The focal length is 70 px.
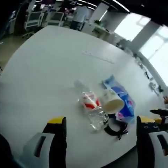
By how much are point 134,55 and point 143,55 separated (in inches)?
19.97

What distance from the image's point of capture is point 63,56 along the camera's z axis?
0.373 metres

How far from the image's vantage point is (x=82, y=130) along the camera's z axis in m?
0.194

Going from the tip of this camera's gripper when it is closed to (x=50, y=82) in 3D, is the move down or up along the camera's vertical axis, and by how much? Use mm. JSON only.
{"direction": "up", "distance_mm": 61}

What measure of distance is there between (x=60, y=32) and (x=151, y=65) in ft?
8.550

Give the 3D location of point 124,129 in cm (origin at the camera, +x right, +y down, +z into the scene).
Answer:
(14.7, 18.1, 21.7)

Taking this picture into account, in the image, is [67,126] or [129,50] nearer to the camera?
[67,126]

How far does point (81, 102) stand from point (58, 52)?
29.9 cm

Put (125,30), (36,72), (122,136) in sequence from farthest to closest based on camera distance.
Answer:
(125,30) > (36,72) > (122,136)

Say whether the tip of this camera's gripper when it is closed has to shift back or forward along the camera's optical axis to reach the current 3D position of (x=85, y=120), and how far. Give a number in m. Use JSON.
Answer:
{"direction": "forward", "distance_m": 0.097}

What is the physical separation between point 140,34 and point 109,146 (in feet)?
11.174

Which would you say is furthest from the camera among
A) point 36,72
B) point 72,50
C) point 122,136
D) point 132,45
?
point 132,45

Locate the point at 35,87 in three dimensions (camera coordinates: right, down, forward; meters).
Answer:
(-0.170, 0.012, 0.220)

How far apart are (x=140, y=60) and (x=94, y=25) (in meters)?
2.314

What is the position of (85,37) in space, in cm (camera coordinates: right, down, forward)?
(-1.1, -51.1, 70.3)

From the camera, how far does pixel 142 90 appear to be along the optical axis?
0.498m

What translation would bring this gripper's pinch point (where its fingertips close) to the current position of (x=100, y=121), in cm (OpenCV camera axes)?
(2.9, 7.2, 10.6)

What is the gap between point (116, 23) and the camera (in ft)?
10.137

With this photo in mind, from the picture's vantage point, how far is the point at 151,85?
2.225 feet

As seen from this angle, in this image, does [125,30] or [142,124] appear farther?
[125,30]

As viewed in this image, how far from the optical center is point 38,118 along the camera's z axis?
0.169 metres

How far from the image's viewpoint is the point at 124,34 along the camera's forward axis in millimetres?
2657

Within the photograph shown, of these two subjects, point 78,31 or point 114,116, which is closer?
point 114,116

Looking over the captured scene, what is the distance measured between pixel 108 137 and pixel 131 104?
207 mm

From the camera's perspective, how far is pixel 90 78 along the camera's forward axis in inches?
13.36

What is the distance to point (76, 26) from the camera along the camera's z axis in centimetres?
197.5

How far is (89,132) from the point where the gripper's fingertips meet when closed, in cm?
12.1
